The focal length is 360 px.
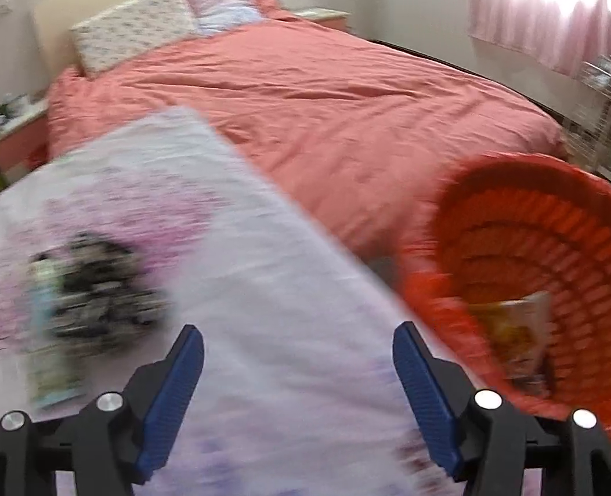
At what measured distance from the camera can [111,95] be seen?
3.866ft

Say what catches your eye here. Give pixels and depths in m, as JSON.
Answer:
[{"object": "flowery purple-and-white cloth", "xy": [209, 319], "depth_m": 0.187}]

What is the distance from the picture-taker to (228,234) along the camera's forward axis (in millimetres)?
230

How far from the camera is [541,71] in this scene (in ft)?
5.696

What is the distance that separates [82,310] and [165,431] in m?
0.102

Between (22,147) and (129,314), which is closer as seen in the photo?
(129,314)

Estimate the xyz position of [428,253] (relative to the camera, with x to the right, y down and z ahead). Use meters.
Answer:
(0.079, 0.003, 0.219)

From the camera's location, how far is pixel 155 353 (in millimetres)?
173

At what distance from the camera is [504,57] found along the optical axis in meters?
1.912

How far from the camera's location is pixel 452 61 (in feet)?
7.506

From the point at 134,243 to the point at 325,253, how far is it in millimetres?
133

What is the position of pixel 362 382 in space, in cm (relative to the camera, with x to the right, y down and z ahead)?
(2.7, 6.3, 15.7)

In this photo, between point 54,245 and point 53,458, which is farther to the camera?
point 54,245

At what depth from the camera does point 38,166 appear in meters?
1.365

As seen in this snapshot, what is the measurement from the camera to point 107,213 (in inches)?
10.19

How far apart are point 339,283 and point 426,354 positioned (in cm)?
10.6

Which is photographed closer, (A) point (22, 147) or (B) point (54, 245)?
(B) point (54, 245)

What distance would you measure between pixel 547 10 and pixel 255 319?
2396 mm
